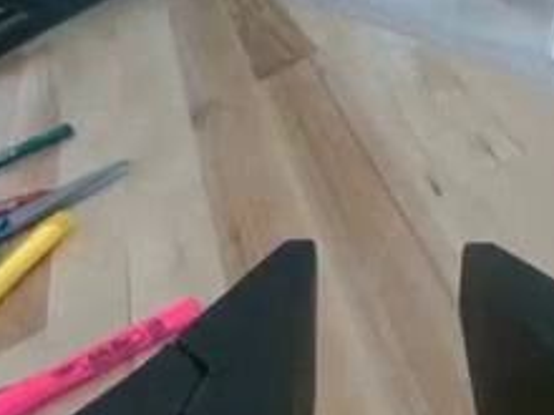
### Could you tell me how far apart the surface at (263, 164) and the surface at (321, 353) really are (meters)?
0.129 m

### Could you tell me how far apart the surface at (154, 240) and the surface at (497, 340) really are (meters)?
0.312 m

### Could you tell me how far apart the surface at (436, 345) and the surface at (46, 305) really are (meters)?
0.202 m

